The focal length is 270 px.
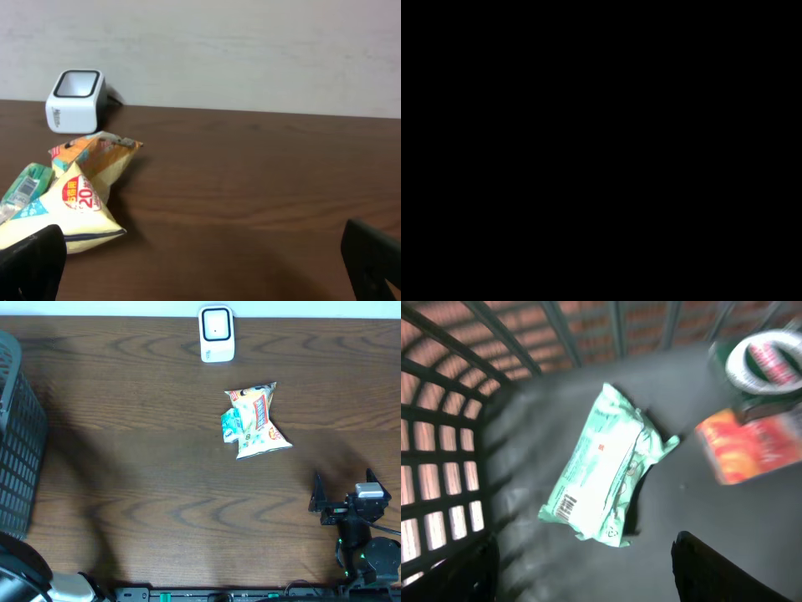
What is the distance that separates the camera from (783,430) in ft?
0.659

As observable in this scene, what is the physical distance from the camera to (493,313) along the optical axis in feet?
0.483

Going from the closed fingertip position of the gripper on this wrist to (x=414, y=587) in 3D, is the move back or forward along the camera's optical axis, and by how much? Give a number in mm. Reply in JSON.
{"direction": "back", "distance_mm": 36}

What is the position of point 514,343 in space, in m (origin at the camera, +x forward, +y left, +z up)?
(0.181, 0.060, 0.074)

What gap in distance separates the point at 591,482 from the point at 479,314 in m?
0.136

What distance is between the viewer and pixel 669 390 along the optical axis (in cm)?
23.6

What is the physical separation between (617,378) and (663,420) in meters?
0.055

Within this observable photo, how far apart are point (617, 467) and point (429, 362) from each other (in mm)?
148

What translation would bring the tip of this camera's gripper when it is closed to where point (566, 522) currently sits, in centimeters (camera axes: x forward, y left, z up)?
(12.9, 2.2, -2.5)

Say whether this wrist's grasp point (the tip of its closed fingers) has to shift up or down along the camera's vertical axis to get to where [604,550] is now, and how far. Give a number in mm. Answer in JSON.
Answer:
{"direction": "down", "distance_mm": 54}

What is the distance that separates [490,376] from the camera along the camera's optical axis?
21.7 cm

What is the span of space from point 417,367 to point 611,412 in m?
0.139

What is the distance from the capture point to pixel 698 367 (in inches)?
9.16

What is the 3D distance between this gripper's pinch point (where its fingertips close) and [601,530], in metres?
0.123

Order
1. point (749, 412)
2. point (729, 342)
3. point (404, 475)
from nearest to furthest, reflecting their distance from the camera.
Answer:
point (404, 475) < point (749, 412) < point (729, 342)

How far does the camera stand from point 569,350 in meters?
0.202

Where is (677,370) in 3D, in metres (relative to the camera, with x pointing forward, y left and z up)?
(0.235, -0.064, 0.069)

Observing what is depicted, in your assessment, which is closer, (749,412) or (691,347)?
(749,412)

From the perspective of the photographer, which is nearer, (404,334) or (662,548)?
(404,334)

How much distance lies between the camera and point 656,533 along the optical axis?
0.234 m

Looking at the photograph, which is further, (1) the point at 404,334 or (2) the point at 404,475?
(2) the point at 404,475

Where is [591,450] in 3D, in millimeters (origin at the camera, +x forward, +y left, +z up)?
(219, 9, 1)

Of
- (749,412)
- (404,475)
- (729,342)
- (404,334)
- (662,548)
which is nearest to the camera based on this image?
(404,334)

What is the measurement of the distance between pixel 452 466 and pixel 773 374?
24.5 centimetres

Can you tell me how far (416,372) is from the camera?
0.547 feet

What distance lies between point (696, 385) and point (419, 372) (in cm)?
20.9

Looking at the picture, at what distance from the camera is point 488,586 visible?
0.087 meters
